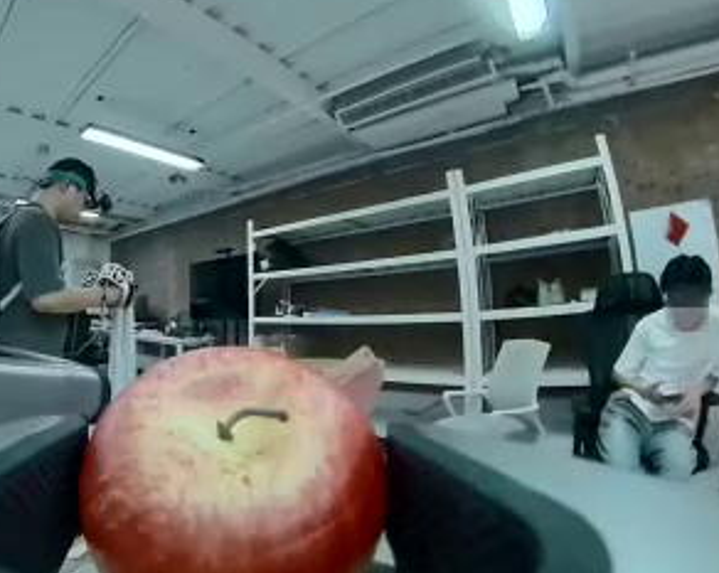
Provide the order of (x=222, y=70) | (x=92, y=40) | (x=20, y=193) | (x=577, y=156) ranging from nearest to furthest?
(x=92, y=40) → (x=222, y=70) → (x=577, y=156) → (x=20, y=193)

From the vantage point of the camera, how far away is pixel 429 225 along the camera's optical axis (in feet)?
9.658

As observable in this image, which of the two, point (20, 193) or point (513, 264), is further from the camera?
point (20, 193)

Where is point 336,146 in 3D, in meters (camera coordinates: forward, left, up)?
(3.291, 0.175, 1.290)

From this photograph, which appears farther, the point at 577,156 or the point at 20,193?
the point at 20,193

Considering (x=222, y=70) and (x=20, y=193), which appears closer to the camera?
(x=222, y=70)

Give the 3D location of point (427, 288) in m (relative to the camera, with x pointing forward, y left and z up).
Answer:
(2.922, -0.515, -0.022)

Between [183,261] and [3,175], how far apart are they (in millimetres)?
2462

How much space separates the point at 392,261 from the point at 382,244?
56.3cm

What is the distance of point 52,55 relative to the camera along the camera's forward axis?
4.687 ft

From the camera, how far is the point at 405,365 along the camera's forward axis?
9.431 ft

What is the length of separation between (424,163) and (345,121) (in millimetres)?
784

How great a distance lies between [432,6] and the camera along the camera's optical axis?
1.800 meters

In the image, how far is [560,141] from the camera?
257.0cm

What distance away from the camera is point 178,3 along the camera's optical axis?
1.358 metres

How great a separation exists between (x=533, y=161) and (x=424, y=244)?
1013 mm

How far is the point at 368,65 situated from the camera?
2281 mm

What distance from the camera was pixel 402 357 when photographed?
9.724 ft

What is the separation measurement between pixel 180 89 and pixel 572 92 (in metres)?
2.740

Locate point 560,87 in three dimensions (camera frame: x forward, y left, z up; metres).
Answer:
(2.345, -1.464, 1.294)

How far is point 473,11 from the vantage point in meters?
1.874

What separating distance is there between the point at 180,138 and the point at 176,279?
214.2 centimetres

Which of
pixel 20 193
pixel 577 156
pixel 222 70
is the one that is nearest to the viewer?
pixel 222 70
